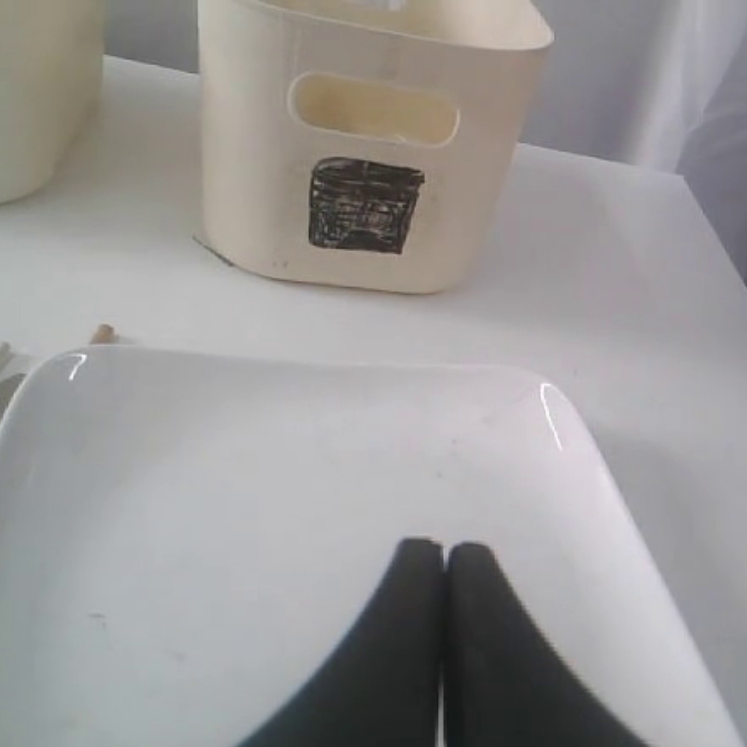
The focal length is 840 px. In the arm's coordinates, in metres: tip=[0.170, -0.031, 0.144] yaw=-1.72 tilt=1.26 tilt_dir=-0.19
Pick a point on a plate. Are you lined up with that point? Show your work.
Plate: at (280, 514)
Where the gripper would land if lowered vertically: below the picture
Offset right in the picture ≈ -0.040 m
Offset up in the picture ≈ 0.159 m
Picture right, in the arm's axes = (cos(yaw), sin(yaw)) = (cos(-1.72), sin(-1.72)) = (-0.149, -0.989)
Picture up, in the arm's axes = (-sin(yaw), cos(yaw)) = (0.989, -0.149)
Move = offset right × picture right + offset up × picture up = -0.040 × (-0.149, -0.989) + 0.159 × (0.989, -0.149) = (0.163, 0.016) m
Goal = tip + move = (0.170, -0.031) + (0.163, 0.016) = (0.333, -0.015) m
Length of the move = √(0.163² + 0.016²) = 0.164 m
Lined up (within 0.02 m)? 0.164 ≥ 0.02, so no
